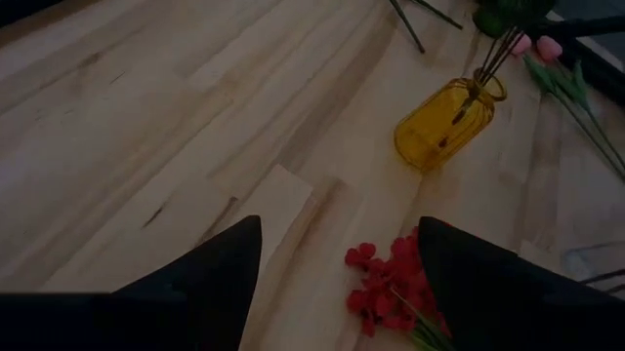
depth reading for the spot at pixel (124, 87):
27.6cm
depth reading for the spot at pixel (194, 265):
6.9cm
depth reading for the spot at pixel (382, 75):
40.1cm
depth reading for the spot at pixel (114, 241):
22.4cm
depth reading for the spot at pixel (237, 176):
27.7cm
